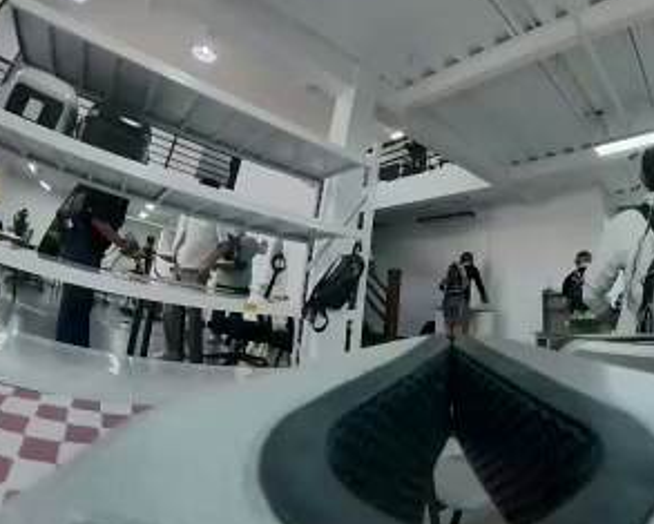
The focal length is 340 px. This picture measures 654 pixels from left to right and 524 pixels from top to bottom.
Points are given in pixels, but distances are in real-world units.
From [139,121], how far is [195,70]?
220.20 inches

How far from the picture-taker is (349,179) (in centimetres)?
261.2

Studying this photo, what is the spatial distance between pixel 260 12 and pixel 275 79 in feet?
11.458

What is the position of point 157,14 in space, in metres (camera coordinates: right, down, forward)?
(-3.277, -3.934, 4.962)

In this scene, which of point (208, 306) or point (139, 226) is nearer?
point (208, 306)

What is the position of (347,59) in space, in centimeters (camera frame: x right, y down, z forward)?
(8.0, -172.0, 259.6)

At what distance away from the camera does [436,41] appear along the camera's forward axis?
216.0 cm

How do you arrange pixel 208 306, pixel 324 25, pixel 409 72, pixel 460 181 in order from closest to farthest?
pixel 208 306 → pixel 324 25 → pixel 409 72 → pixel 460 181

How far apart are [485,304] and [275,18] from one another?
17.288 feet

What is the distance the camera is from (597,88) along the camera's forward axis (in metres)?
2.074

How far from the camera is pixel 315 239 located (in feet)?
8.085

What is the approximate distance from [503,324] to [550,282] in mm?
1099

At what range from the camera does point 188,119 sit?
1892mm

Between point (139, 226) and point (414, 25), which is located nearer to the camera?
point (414, 25)

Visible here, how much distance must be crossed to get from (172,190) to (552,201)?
17.551 ft

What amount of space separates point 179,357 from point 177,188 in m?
2.129

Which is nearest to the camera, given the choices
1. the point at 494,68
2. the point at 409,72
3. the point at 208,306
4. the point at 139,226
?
the point at 208,306

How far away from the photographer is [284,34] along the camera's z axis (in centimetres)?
229.3

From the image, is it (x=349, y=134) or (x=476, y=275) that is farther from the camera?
(x=476, y=275)

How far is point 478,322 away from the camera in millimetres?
5534

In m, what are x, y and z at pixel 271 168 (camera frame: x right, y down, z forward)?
(-0.410, -0.639, 2.396)

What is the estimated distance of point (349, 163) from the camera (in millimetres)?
2102

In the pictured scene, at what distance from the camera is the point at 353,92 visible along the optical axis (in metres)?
2.595
